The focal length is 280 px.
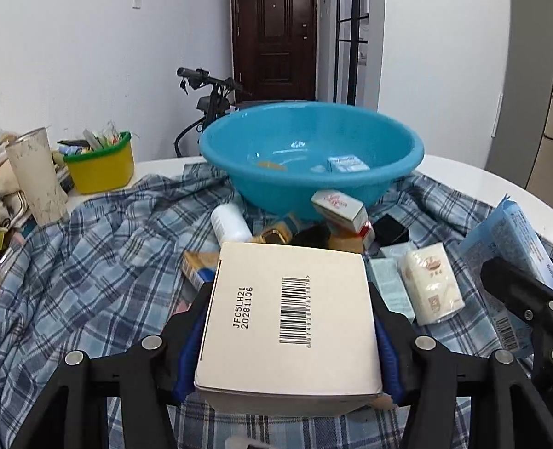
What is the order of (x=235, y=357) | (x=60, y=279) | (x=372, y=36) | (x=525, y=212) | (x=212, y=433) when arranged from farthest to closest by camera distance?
(x=372, y=36) > (x=525, y=212) > (x=60, y=279) > (x=212, y=433) > (x=235, y=357)

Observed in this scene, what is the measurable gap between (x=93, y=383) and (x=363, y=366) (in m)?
0.083

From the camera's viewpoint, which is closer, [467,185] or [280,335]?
[280,335]

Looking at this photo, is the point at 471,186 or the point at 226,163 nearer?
the point at 226,163

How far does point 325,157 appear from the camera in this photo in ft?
1.770

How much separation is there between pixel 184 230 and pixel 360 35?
97.24 inches

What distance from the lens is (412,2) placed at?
41.91 inches

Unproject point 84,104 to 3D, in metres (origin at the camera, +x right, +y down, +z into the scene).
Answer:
(-0.676, -0.409, 0.755)

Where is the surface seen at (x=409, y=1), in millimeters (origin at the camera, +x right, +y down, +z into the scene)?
(721, -1227, 1063)

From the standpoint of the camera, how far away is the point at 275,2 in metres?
3.029

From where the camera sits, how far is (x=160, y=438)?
0.144 feet

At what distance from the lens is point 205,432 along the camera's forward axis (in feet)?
0.564

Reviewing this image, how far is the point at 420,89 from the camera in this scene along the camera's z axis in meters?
1.388

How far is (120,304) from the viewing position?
25.8 centimetres

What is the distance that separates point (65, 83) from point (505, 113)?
233.0 centimetres

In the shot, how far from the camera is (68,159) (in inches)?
16.48

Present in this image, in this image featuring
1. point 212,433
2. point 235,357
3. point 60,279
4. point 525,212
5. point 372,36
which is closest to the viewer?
point 235,357

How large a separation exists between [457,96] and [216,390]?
193.5 cm

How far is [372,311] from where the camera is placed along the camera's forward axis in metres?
0.093

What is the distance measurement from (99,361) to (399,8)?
1754 millimetres

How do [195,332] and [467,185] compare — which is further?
[467,185]

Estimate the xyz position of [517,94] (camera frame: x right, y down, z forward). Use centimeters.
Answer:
(151.7, -81.0, 114.9)

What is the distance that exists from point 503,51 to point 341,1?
1819 millimetres
